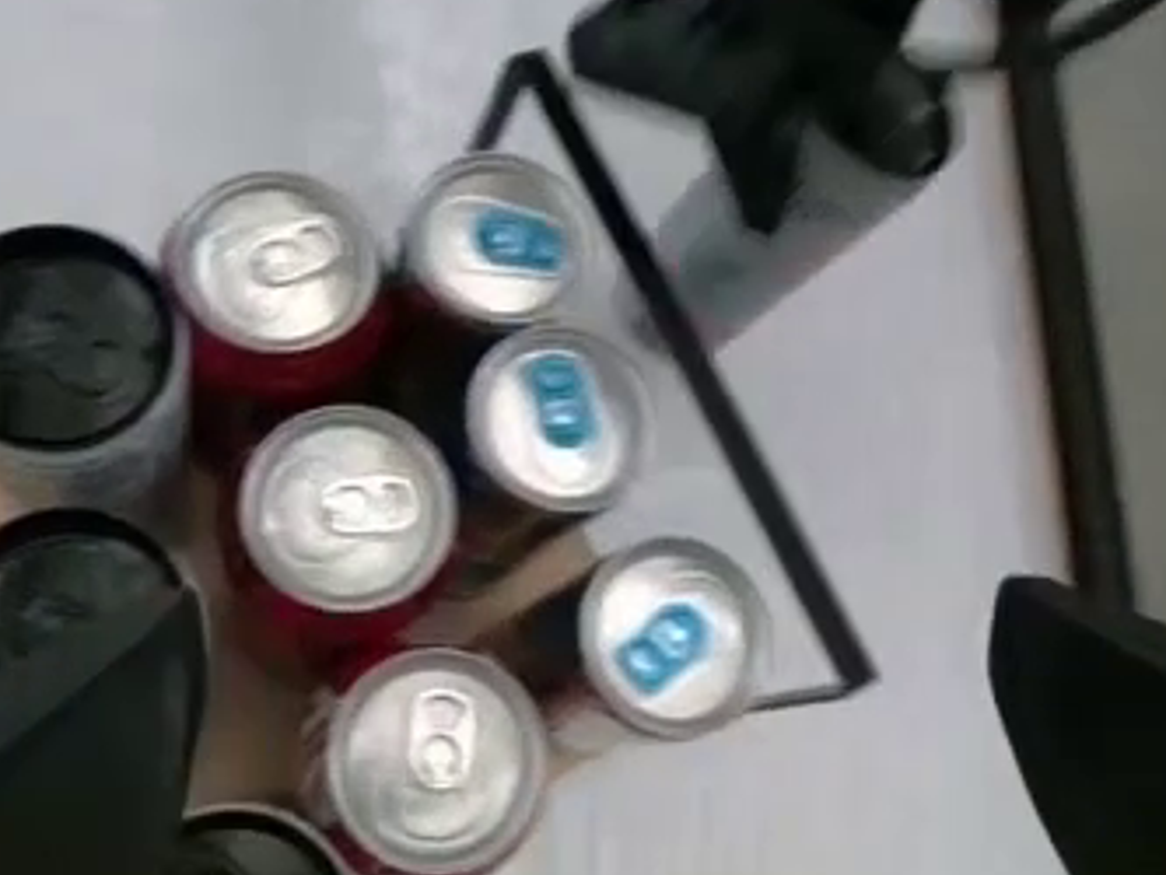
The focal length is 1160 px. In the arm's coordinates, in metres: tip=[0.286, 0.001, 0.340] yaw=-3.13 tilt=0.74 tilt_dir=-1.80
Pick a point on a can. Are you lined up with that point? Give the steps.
Can: pixel (425, 747)
Where the gripper would land if lowered straight down: (364, 796)
Error right in the picture ≈ 0.015 m
Error up in the picture ≈ 0.012 m
Picture right, in the arm's axes = (cos(yaw), sin(yaw)) = (cos(-3.13), sin(-3.13)) = (-1.000, -0.012)
Picture up, in the arm's axes = (-sin(yaw), cos(yaw)) = (0.012, -1.000)
Move = error right × picture right + error up × picture up = 0.015 × (-1.000, -0.012) + 0.012 × (0.012, -1.000) = (-0.015, -0.012) m
Goal = tip + move = (0.286, 0.001) + (-0.015, -0.012) = (0.271, -0.011) m
Distance to move = √((-0.015)² + (-0.012)²) = 0.019 m
Lined up (within 0.02 m)? 0.019 < 0.02, so yes
